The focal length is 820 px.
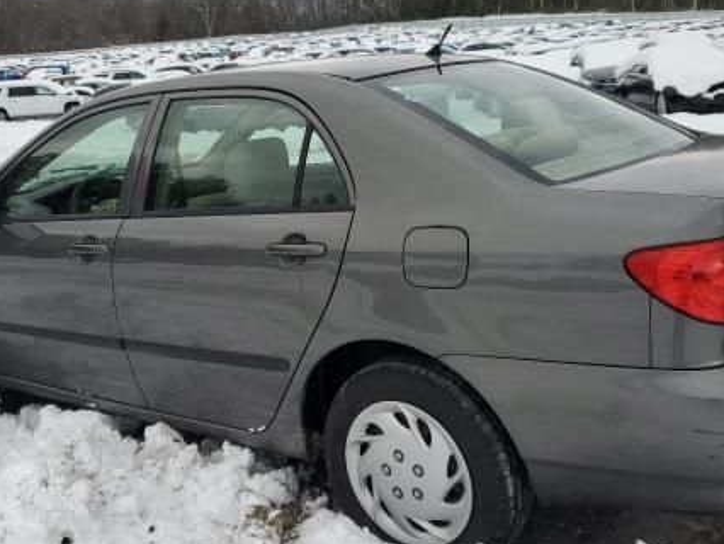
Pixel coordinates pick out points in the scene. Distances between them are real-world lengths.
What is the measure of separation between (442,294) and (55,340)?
1.94 meters

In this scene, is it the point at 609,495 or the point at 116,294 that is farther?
the point at 116,294

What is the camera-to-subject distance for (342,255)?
2547mm

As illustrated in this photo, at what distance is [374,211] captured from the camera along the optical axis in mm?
2511

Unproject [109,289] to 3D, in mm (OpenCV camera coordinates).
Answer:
(-985, 68, 3214)

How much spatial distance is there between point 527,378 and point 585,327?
9.0 inches

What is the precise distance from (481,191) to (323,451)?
117cm

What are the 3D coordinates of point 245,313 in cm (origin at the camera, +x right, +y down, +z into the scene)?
(-40, 14, 281)

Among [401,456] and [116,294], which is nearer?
[401,456]

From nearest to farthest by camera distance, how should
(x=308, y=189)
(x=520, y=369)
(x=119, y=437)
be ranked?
1. (x=520, y=369)
2. (x=308, y=189)
3. (x=119, y=437)

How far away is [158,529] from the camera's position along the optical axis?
292cm

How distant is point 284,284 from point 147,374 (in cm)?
87

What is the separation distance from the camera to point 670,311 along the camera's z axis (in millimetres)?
2047

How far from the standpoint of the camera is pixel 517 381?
229 cm

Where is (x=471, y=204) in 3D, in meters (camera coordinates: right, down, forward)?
(0.32, -0.19, 2.34)

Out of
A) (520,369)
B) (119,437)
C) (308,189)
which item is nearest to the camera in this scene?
(520,369)

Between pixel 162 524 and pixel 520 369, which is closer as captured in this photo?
pixel 520 369

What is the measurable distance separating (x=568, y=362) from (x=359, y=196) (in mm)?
824

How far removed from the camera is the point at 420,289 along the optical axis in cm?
239

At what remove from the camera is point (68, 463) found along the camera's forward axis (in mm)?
3287

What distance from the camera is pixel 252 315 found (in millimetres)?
2796

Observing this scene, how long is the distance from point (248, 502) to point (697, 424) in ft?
5.38

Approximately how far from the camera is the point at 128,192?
10.5ft
